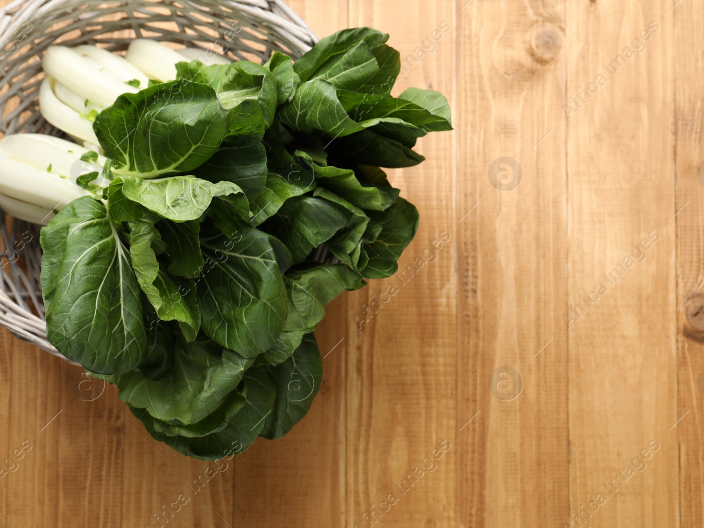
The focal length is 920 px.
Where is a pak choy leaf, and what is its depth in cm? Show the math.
Location: (91, 290)
Endpoints: (72, 202), (111, 372)
Span in pixels = √((111 - 72)² + (372 - 202)²) = 174 px
Real span ≈ 11.5 cm
Distance = focal length × real span / span in pixels = 920 × 11.5 / 174 = 60.8 cm
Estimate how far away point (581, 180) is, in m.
0.81
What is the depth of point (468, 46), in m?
0.81
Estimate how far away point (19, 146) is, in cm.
66.8
